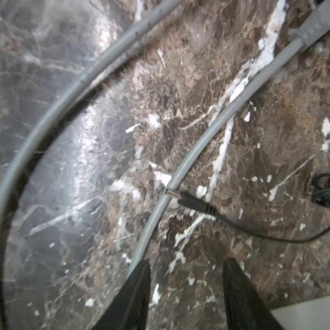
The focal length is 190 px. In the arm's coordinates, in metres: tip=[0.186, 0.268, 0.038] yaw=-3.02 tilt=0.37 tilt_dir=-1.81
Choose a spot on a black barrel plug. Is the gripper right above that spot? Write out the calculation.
Black barrel plug: pixel (192, 201)
Going straight down, the gripper lands at: (179, 237)
Error right in the picture ≈ 0.009 m
Error up in the picture ≈ 0.023 m
Picture right, in the arm's axes = (cos(yaw), sin(yaw)) = (cos(-3.02), sin(-3.02)) = (-0.993, -0.121)
Picture up, in the arm's axes = (-sin(yaw), cos(yaw)) = (0.121, -0.993)
Move = error right × picture right + error up × picture up = 0.009 × (-0.993, -0.121) + 0.023 × (0.121, -0.993) = (-0.006, -0.024) m
Target = tip + move = (0.186, 0.268) + (-0.006, -0.024) = (0.180, 0.244) m
Length of the move = √((-0.006)² + (-0.024)²) = 0.025 m
Lined up (within 0.02 m)? 0.025 ≥ 0.02, so no
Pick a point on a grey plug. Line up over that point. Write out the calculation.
Grey plug: pixel (315, 24)
Going straight down, the gripper lands at: (179, 237)
Error right in the picture ≈ 0.074 m
Error up in the picture ≈ 0.119 m
Picture right, in the arm's axes = (cos(yaw), sin(yaw)) = (cos(-3.02), sin(-3.02)) = (-0.993, -0.121)
Picture up, in the arm's axes = (-sin(yaw), cos(yaw)) = (0.121, -0.993)
Move = error right × picture right + error up × picture up = 0.074 × (-0.993, -0.121) + 0.119 × (0.121, -0.993) = (-0.059, -0.127) m
Target = tip + move = (0.186, 0.268) + (-0.059, -0.127) = (0.127, 0.141) m
Length of the move = √((-0.059)² + (-0.127)²) = 0.140 m
Lined up before moving (within 0.02 m)? 0.140 ≥ 0.02, so no
